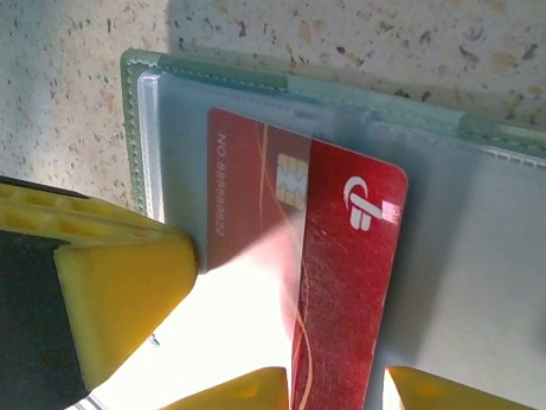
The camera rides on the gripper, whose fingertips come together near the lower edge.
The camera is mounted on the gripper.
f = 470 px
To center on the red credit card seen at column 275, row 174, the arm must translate left.
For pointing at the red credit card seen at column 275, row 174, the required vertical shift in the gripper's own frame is up.
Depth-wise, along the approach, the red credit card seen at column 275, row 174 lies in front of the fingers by 3.0 cm.
